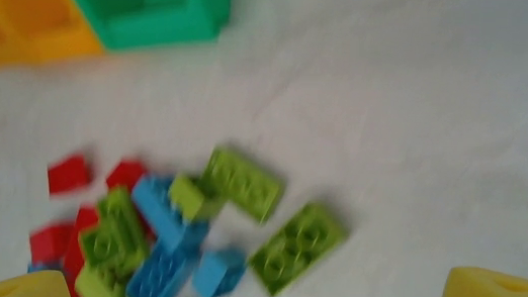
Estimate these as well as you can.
Seen from the camera, to align the gripper with the blue brick at (177, 234), should I move the gripper right or left?
Answer:
left
Turn this picture upside down. Is the blue brick at (177, 234) then on the left or right of the lime green brick at (312, 233)?
Answer:
right
